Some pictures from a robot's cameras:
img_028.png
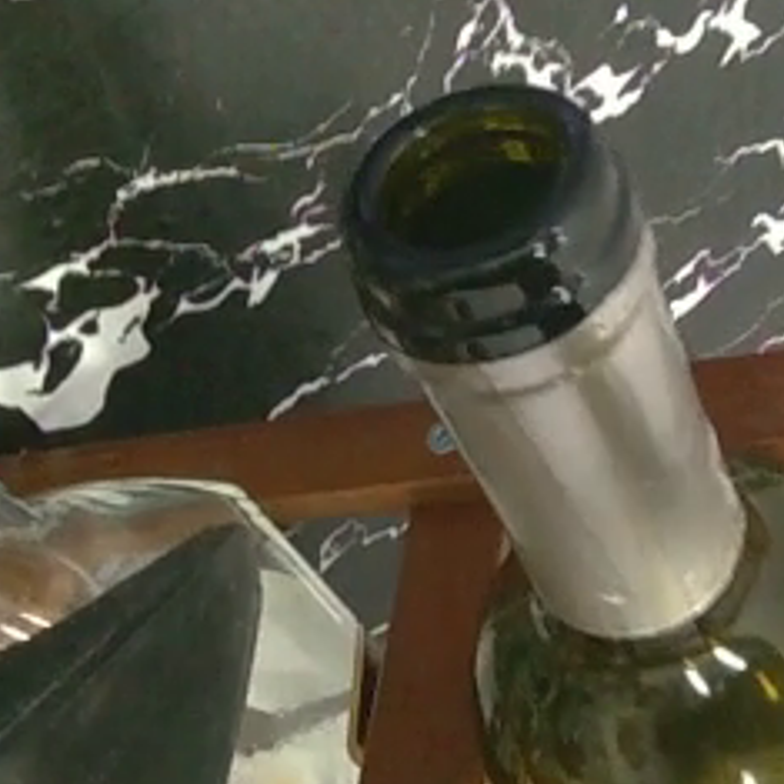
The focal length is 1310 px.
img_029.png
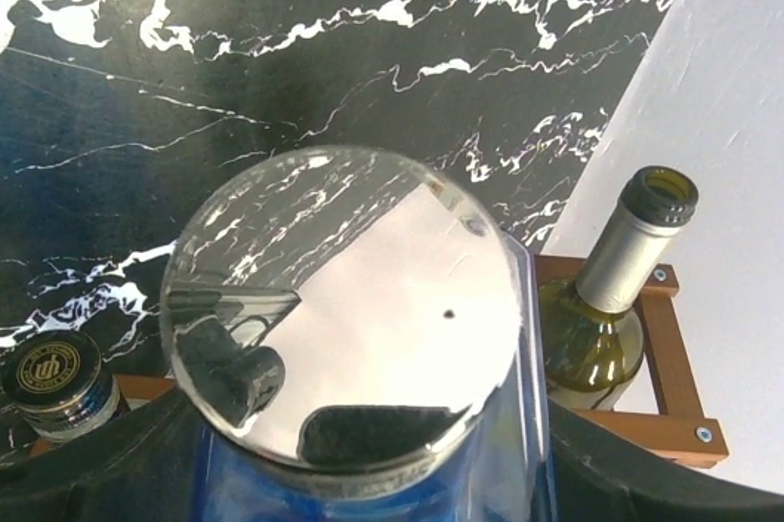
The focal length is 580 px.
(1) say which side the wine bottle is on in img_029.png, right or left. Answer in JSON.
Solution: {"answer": "right"}
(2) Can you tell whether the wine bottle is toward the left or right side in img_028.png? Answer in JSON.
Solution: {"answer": "right"}
